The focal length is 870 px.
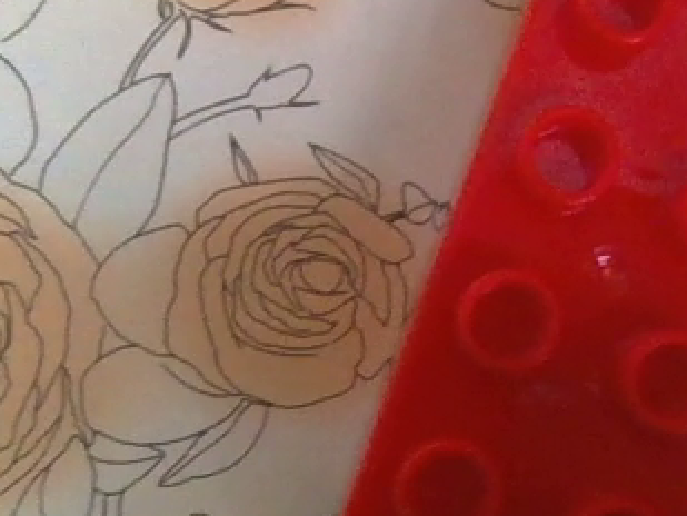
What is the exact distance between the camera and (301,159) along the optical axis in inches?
3.97

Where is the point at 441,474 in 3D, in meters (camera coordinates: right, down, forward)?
(0.009, 0.020, 0.078)

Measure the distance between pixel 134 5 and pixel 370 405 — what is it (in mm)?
53

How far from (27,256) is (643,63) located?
6.9 cm

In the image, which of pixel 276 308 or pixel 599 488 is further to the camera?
pixel 276 308

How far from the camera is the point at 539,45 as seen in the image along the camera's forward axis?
0.268 feet

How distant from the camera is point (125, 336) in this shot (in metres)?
0.099

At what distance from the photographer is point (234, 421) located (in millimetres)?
98

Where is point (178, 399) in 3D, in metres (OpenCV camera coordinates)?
(-0.018, 0.016, 0.098)

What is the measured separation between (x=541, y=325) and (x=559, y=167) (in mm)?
15

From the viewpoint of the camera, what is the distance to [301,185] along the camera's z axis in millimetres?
101

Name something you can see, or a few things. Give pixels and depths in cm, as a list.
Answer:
- red eight-stud lego [621,270]: 7.9 cm

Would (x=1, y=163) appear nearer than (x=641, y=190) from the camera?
No

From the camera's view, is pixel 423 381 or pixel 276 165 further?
pixel 276 165

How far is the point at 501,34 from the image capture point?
102 mm

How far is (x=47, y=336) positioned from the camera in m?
0.099

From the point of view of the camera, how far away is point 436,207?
0.328ft
